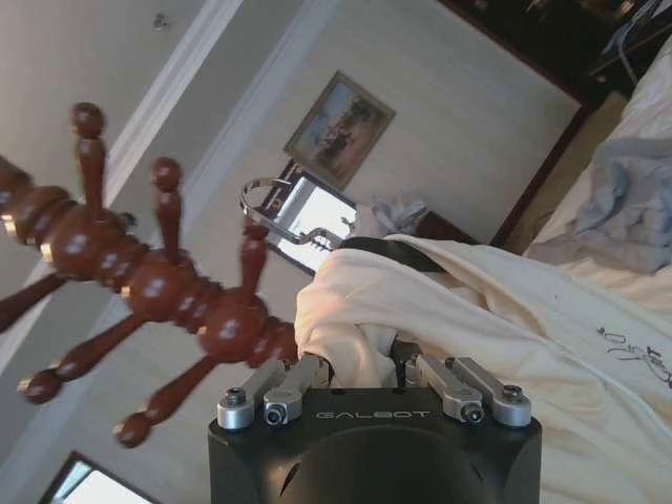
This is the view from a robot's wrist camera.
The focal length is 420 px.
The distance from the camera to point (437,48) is three hundred forty-two centimetres.
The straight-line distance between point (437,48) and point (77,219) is three hundred sixty-one centimetres.
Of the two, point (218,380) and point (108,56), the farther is point (218,380).
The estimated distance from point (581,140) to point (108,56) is three hundred thirty-five centimetres.
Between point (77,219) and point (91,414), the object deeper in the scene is point (91,414).
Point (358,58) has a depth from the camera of three hundred forty centimetres.
